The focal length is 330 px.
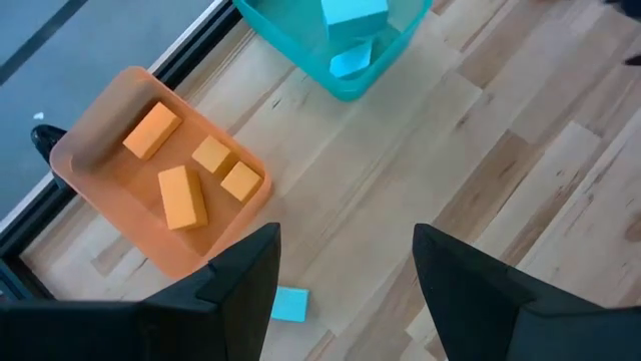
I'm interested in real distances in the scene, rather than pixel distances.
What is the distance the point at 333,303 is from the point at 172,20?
1.46m

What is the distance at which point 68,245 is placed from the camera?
1.161ft

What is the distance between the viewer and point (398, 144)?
34.3cm

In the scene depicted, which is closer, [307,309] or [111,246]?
[307,309]

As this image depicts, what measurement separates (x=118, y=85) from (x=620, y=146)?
50.4 centimetres

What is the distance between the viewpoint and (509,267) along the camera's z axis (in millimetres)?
74

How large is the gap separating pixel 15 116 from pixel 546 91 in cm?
184.0

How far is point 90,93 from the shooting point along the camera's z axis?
52.50 inches

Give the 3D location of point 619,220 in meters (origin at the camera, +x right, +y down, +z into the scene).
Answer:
(0.288, 0.036, 0.312)

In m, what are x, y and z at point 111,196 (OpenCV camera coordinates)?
(-0.224, 0.013, 0.342)

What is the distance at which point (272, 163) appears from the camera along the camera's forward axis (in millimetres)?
351

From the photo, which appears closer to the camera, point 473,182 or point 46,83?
point 473,182

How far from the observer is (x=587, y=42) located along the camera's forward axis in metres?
0.35

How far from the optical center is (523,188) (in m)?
0.33

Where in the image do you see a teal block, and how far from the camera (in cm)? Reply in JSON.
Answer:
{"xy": [290, 304], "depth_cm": 31.0}

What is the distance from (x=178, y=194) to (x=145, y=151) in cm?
7.1

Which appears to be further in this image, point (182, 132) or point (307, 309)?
point (182, 132)

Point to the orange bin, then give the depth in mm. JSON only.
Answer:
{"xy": [120, 130], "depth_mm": 350}

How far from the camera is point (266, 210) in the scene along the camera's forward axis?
1.121 feet
